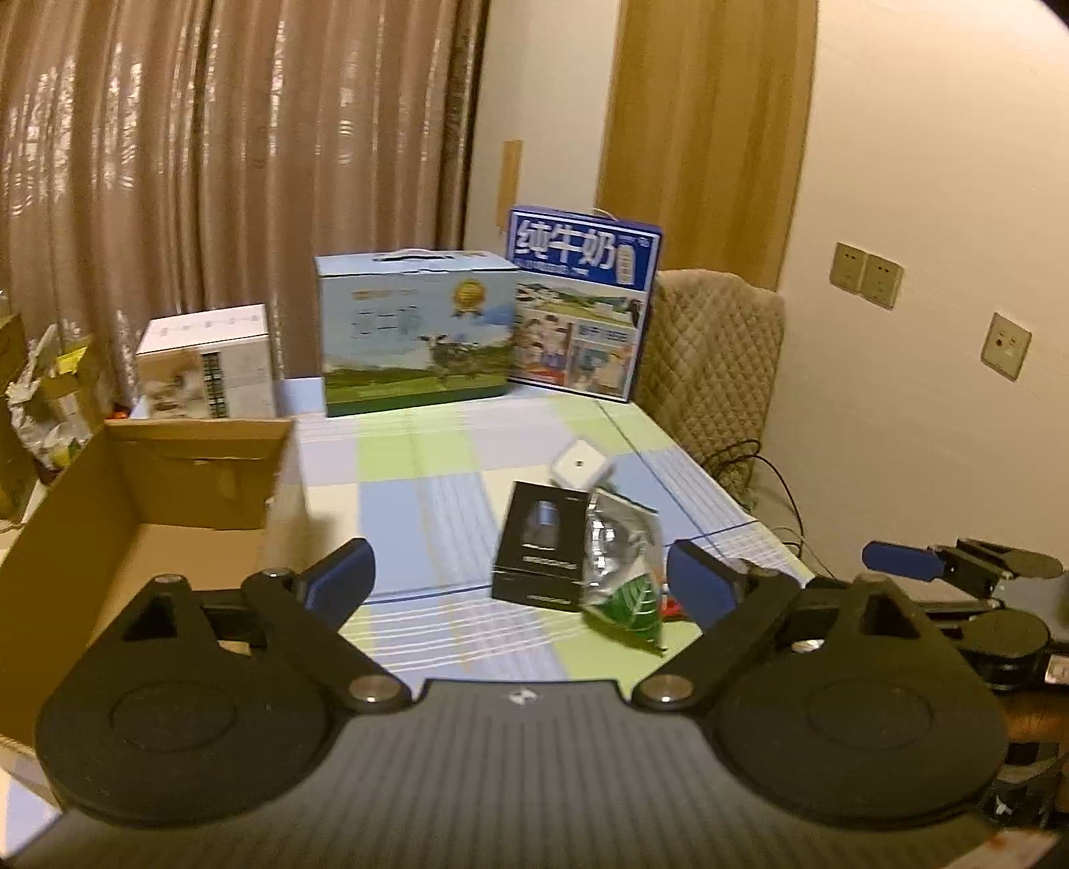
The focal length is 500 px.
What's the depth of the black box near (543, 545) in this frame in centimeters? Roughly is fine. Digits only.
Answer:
44
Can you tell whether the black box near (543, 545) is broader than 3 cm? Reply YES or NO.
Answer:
YES
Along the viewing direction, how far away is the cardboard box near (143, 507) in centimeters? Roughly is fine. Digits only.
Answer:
41
